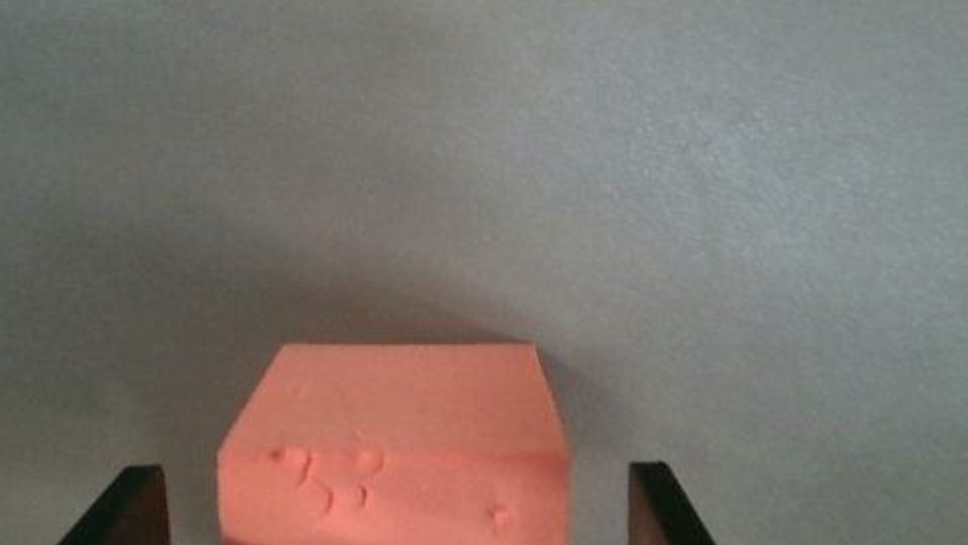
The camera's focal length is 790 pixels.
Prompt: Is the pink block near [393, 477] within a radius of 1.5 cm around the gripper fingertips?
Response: no

